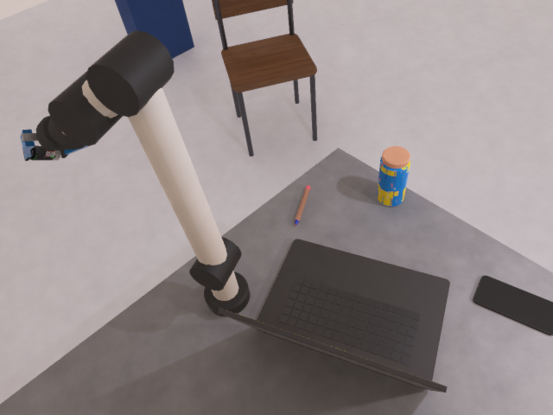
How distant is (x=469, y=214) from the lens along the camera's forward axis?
2.073 metres

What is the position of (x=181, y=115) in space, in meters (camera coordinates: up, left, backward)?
(0.594, 0.616, -2.813)

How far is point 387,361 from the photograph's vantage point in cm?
81.8

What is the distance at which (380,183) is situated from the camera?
1.035 metres

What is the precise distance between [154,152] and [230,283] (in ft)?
1.183

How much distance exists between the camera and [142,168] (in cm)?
251.9

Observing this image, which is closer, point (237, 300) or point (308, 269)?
point (237, 300)

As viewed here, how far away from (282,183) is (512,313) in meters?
1.567

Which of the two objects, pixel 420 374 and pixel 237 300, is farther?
pixel 237 300

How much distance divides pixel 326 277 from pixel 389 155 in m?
0.310

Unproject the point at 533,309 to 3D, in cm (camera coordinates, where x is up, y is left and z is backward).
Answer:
(-20.2, -50.7, -85.9)

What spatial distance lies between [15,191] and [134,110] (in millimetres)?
2368

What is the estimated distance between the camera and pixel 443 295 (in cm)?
89.5

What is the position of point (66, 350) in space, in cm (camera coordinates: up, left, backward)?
(-59.8, 88.0, -182.4)

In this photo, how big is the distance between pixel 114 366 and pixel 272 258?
1.304 ft

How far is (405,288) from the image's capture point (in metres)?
0.913

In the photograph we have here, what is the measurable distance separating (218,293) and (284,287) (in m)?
0.147

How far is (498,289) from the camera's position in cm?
89.6

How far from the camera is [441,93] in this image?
2.693m

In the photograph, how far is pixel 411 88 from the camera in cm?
275.7
